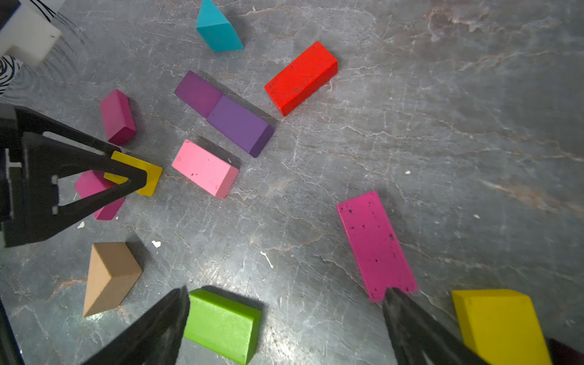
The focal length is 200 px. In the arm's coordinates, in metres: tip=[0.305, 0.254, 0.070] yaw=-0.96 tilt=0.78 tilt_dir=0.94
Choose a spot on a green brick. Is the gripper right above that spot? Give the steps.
Green brick: pixel (221, 325)
Where the gripper would land: (311, 277)
Offset right in the picture ≈ -0.065 m
Offset up in the picture ≈ -0.033 m
Picture right, in the arm's axes = (cos(yaw), sin(yaw)) = (cos(-0.96), sin(-0.96)) = (0.574, -0.819)
Picture up, in the arm's axes = (-sin(yaw), cos(yaw)) = (0.819, 0.574)
Move = offset right × picture right + offset up × picture up = -0.065 × (0.574, -0.819) + (-0.033) × (0.819, 0.574) = (-0.064, 0.034) m
Goal = tip + move = (0.305, 0.254) + (-0.064, 0.034) = (0.241, 0.288) m
Length of the move = √((-0.064)² + 0.034²) = 0.072 m
Lined up (within 0.02 m)? 0.072 ≥ 0.02, so no
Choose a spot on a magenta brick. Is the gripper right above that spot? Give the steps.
Magenta brick: pixel (374, 246)
Where the gripper would land: (311, 277)
Offset right in the picture ≈ 0.044 m
Offset up in the picture ≈ 0.021 m
Picture right, in the arm's axes = (cos(yaw), sin(yaw)) = (cos(-0.96), sin(-0.96)) = (0.574, -0.819)
Picture up, in the arm's axes = (-sin(yaw), cos(yaw)) = (0.819, 0.574)
Move = offset right × picture right + offset up × picture up = 0.044 × (0.574, -0.819) + 0.021 × (0.819, 0.574) = (0.042, -0.024) m
Goal = tip + move = (0.305, 0.254) + (0.042, -0.024) = (0.347, 0.230) m
Length of the move = √(0.042² + (-0.024)²) = 0.048 m
Lined up (within 0.02 m)? 0.048 ≥ 0.02, so no
